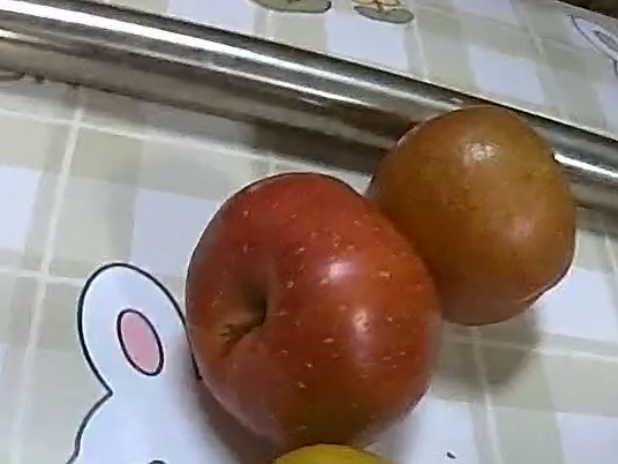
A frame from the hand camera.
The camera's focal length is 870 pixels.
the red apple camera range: 19cm.
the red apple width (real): 6cm.
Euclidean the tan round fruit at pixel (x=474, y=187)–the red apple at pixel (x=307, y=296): 6cm.
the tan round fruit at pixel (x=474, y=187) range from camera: 22cm.
